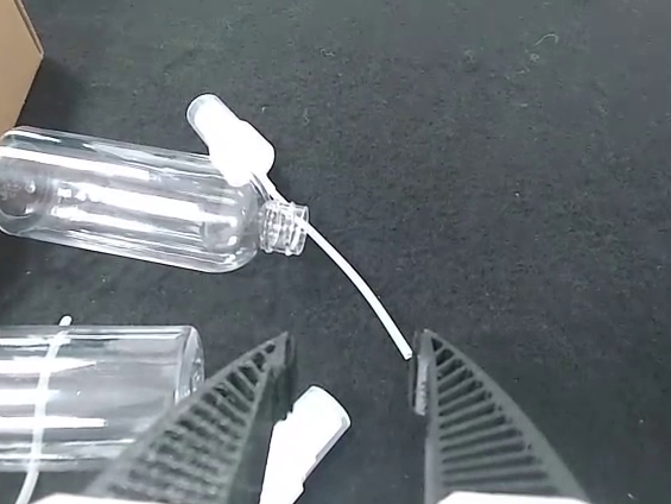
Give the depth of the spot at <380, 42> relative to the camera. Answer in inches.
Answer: About 11.1 inches from the camera.
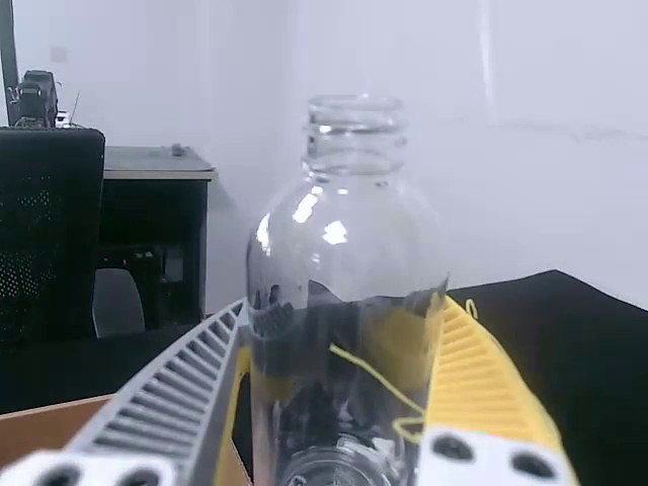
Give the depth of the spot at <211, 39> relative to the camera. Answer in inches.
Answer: About 66.8 inches from the camera.
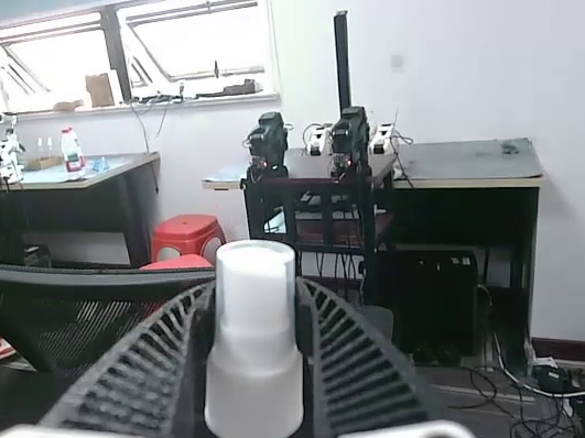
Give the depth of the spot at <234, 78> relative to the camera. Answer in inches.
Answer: About 84.6 inches from the camera.
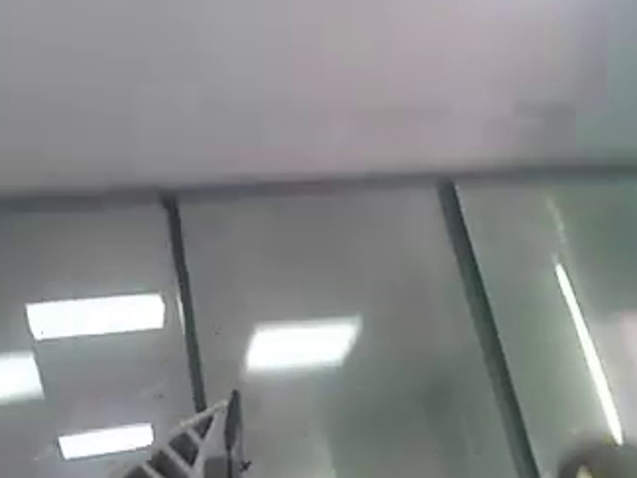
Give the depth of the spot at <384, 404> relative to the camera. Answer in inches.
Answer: About 105.3 inches from the camera.
